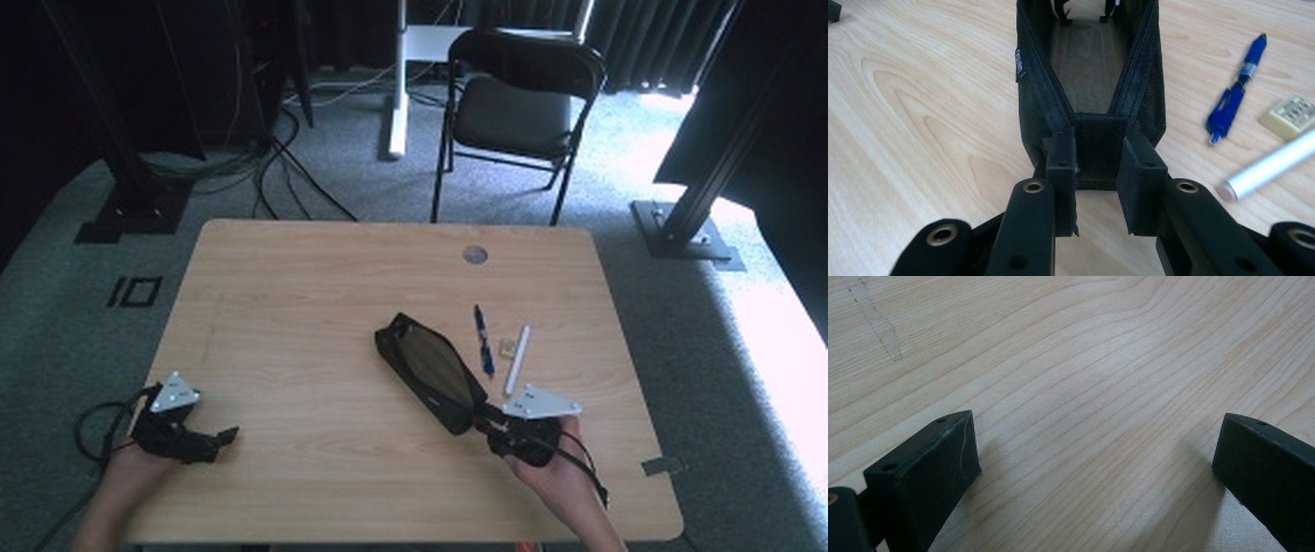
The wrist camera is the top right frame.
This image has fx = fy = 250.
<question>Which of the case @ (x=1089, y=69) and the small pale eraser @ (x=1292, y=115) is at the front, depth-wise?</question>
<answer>the small pale eraser</answer>
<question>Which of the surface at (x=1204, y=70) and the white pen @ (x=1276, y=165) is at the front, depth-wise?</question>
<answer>the white pen @ (x=1276, y=165)</answer>
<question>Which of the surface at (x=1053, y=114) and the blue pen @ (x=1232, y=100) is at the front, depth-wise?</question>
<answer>the surface at (x=1053, y=114)</answer>
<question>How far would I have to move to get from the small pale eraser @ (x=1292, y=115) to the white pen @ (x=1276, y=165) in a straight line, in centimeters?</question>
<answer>4.5 cm</answer>
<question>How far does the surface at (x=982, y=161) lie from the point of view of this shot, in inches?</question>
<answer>6.8 in</answer>
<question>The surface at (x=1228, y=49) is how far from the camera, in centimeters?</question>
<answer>23.5 cm</answer>
